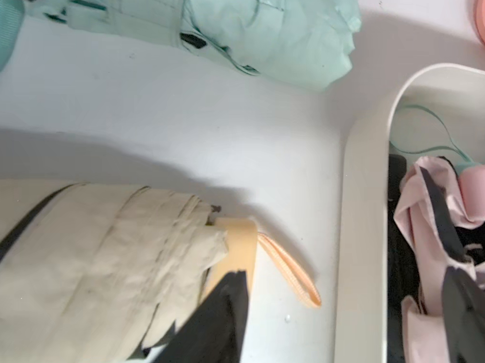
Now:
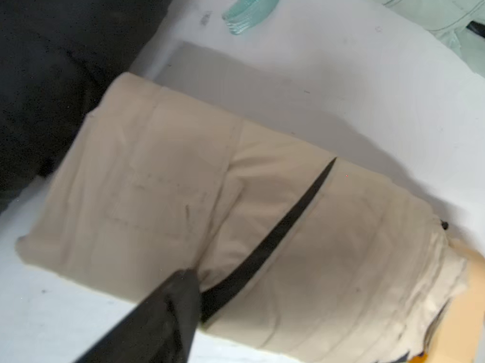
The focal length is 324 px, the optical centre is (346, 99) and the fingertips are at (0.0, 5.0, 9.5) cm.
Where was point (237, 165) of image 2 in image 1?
out of view
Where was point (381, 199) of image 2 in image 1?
[111, 209]
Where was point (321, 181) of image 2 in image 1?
[35, 214]
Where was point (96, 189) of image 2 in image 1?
out of view
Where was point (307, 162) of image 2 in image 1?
[19, 202]
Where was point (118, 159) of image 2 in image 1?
out of view
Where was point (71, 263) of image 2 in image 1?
out of view
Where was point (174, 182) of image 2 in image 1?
out of view
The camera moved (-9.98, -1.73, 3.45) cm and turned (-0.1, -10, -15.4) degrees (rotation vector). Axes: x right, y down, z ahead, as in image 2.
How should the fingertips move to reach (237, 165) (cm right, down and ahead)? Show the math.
In image 1: out of view, so can't triangulate
Depth by eye ≈ 11.0 cm
Right of the camera = (x − centre x) × depth / focal length = (237 − 346) × 11.0 / 324 = -3.7 cm
Down from the camera = (y − centre y) × depth / focal length = (165 − 99) × 11.0 / 324 = 2.2 cm
From the fingertips = (right, down, depth) − fingertips = (-3.7, 2.2, 11.0) − (0.0, 5.0, 9.5) = (-3.7, -2.8, 1.5) cm
Is that point where the fingertips would close? no
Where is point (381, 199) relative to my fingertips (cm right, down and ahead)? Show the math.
In image 1: (111, 209)
Lens distortion: small
Without the rotation = (111, 209) rotated by (0.1, 10, 15.4) degrees = (170, 145)
Disparity in x = 170 − 381 = -211 px
Pixels from centre = 170 − 346 = -176 px
Depth = (focal length × move right − pixels from centre × move ahead) / disparity = (324 × (-9.98) − (-176) × 3.45) / (-211) = (-3233.52 − (-607.2)) / (-211) = -2626.32 / (-211) = 12.4 cm
Right of the camera ≈ 1.4 cm
Down from the camera ≈ 3.6 cm
From the fingertips = (right, down, depth) − fingertips = (1.4, 3.6, 12.4) − (0.0, 5.0, 9.5) = (1.4, -1.4, 2.9) cm
Is that point where the fingertips would close? no
